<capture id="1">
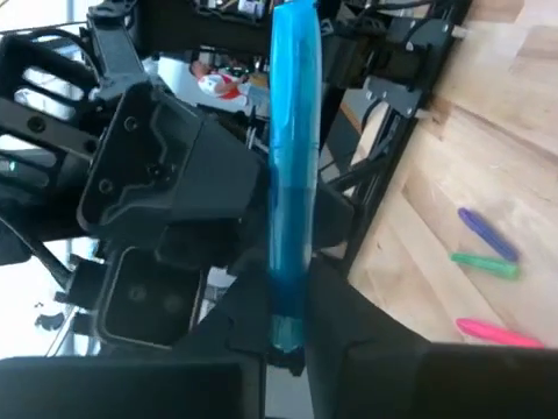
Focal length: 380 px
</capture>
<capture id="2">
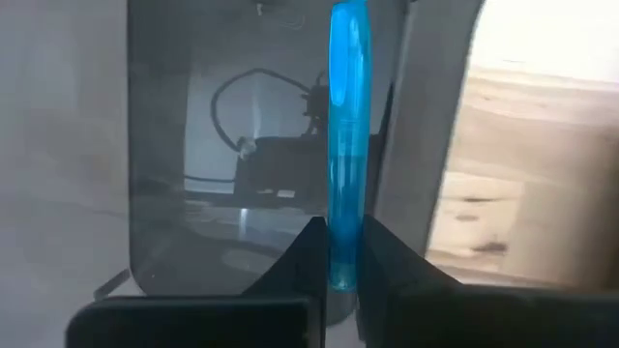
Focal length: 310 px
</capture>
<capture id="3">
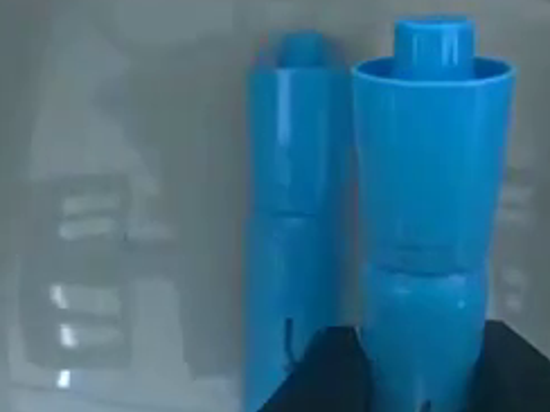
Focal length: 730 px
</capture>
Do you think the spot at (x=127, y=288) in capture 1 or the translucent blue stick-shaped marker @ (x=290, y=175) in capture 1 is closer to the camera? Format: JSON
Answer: {"answer": "translucent blue stick-shaped marker @ (x=290, y=175) in capture 1"}
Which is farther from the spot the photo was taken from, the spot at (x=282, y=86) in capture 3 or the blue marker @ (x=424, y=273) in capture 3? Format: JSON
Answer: {"answer": "spot at (x=282, y=86) in capture 3"}
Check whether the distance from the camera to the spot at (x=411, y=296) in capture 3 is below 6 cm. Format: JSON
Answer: {"answer": false}
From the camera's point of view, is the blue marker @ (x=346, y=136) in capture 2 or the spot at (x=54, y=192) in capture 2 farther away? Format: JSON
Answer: {"answer": "spot at (x=54, y=192) in capture 2"}
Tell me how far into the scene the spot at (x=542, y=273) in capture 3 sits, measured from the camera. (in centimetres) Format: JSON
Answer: {"answer_cm": 13.1}
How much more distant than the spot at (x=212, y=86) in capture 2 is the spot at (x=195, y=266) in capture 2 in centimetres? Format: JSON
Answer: {"answer_cm": 2.2}
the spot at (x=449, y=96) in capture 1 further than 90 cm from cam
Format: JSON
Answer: {"answer": false}
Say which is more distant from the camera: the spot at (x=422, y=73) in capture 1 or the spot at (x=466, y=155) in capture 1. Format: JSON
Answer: {"answer": "spot at (x=422, y=73) in capture 1"}
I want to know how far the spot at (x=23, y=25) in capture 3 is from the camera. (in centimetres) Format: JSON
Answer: {"answer_cm": 13.0}
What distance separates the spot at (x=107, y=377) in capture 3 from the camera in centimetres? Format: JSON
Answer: {"answer_cm": 13.8}
